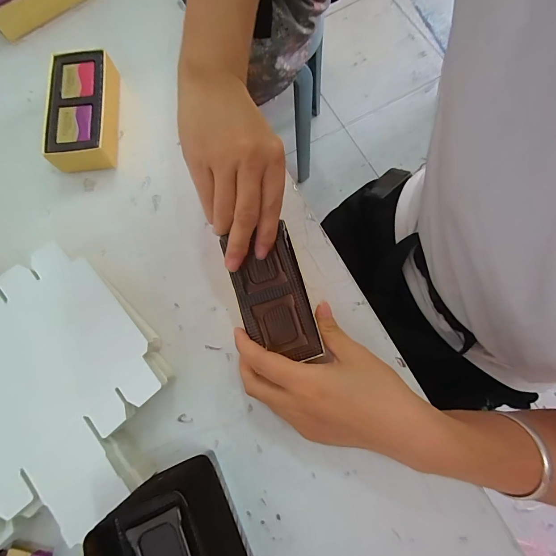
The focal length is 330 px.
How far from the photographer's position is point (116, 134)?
0.33m

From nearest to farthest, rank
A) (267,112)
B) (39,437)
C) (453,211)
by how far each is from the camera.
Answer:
(39,437), (453,211), (267,112)

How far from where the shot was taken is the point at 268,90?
2.360 feet

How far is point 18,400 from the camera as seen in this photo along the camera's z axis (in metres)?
0.24

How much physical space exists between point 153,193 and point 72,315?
0.442 feet

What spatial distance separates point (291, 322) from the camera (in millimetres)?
252

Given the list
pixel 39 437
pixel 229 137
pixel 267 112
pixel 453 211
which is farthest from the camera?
pixel 267 112

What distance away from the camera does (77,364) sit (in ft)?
0.82

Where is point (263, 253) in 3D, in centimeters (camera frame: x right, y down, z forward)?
(-1.1, -1.9, 24.5)

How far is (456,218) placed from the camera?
284 mm

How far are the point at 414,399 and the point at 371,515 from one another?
4.20 inches

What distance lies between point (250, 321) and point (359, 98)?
117.9cm

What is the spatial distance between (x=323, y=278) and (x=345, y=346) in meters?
0.07

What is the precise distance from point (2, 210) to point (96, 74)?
16.5 centimetres

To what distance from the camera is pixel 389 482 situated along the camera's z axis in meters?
0.25

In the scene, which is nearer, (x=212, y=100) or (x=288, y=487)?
(x=212, y=100)

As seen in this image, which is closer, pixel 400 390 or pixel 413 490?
pixel 400 390

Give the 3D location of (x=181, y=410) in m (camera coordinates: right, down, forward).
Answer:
(-0.080, 0.110, 0.267)

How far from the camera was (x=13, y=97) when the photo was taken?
0.35m

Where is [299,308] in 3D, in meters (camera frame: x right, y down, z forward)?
(0.016, 0.024, 0.253)

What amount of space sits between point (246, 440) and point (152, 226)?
0.21 m

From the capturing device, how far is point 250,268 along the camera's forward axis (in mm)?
252
